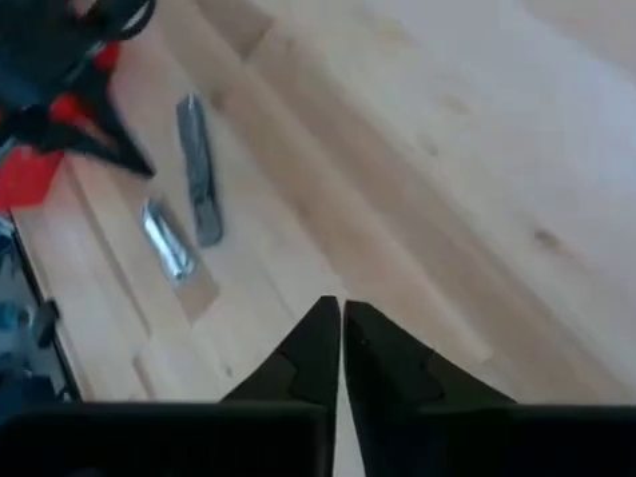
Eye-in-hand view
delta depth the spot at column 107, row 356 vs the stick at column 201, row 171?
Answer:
6.7 cm
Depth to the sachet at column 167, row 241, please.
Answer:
36.2 cm
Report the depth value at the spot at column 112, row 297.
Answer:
41.0 cm
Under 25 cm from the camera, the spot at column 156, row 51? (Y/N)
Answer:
N
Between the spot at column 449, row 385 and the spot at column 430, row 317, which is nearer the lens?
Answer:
the spot at column 449, row 385
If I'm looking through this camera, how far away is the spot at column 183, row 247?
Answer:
35.6 cm
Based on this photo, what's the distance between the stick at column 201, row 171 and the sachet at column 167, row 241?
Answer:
6.7 cm
